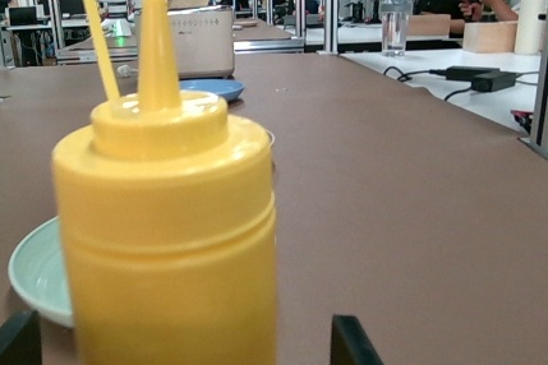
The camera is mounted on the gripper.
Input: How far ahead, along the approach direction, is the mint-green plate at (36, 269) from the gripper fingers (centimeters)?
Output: For the fingertips to be even with the mint-green plate at (36, 269), the arm must advance 19.8 centimeters.
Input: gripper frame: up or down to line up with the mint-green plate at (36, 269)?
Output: For pointing at the mint-green plate at (36, 269), the required vertical shift in the gripper's frame is down.
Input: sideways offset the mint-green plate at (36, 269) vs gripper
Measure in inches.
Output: Laterally, the mint-green plate at (36, 269) lies away from the gripper tips by 5.0 inches to the left.
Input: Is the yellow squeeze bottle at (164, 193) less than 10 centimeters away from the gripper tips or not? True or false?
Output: true
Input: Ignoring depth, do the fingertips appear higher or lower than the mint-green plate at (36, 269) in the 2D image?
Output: The fingertips are lower in the 2D image.
